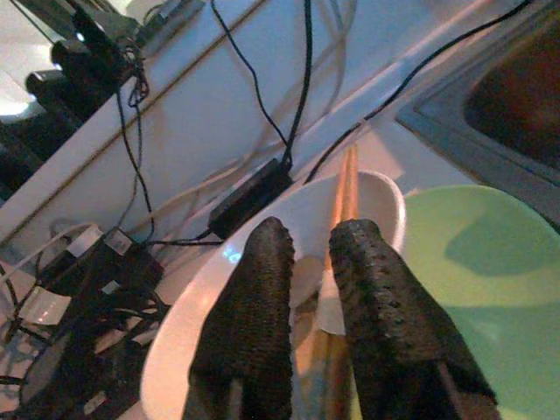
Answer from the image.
(1) Give me the direct distance from the surface at [474, 208] to the surface at [471, 254]. In centimetres, please. A rough figure will do. Write numbers in words.
Solution: Three centimetres
(2) how far away is the surface at [90, 128] from the surface at [9, 237]
In centimetres, please. A rough figure will do. Write numbers in words.
Solution: Twenty-seven centimetres
(3) checking depth order, the surface at [224, 34] or the surface at [471, 254] nearer the camera?
Solution: The surface at [471, 254]
(4) Which object has the greater depth, the surface at [90, 128] or the surface at [534, 189]?
Solution: The surface at [90, 128]
(5) Depth reading at the surface at [9, 237] (centimetres)? A rough figure will do. Write numbers in words.
Solution: Fifty-nine centimetres
(6) Where along the depth axis is the surface at [80, 182], counting from the camera (centimetres)? A rough figure will do. Write numbers in words.
Solution: Fifty-three centimetres
(7) What's the range from the camera to the surface at [474, 208] (centimetres)? A rough figure will do. Write numbers in words.
Solution: Twenty-one centimetres
